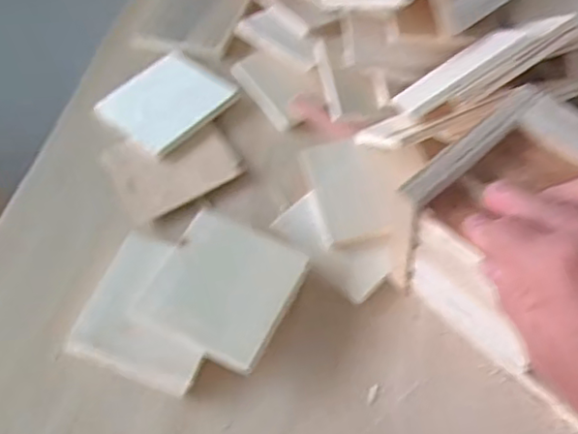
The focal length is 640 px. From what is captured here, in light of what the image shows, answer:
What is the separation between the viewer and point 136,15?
688mm

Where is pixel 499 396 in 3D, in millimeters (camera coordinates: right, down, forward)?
(133, 114, 405)

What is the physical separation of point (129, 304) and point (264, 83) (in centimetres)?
23.7

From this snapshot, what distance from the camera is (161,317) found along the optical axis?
1.447 ft

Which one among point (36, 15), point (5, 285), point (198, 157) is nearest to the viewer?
point (5, 285)

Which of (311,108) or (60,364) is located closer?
(60,364)

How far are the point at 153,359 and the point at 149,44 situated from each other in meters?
0.340

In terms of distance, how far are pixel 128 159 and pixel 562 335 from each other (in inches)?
15.01

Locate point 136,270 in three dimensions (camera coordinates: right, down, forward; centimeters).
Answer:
(-10.8, 3.8, 45.8)

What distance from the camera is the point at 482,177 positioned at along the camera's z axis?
39.3cm

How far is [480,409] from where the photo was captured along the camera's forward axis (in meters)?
0.404

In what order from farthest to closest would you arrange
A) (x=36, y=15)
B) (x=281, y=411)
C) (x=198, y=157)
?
1. (x=36, y=15)
2. (x=198, y=157)
3. (x=281, y=411)

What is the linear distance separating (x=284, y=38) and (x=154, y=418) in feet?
1.151

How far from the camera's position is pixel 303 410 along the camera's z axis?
41.2 cm

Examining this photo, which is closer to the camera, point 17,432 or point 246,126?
point 17,432

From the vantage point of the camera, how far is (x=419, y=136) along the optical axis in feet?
1.435

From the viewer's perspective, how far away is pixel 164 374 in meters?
0.433

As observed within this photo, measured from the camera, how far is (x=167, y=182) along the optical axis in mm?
531

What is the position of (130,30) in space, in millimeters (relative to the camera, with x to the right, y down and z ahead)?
(-164, -192, 669)

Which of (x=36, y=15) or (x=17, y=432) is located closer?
(x=17, y=432)

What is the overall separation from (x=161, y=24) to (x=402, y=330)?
16.12 inches

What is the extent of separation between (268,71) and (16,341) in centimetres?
30.5

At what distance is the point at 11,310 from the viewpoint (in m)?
0.467
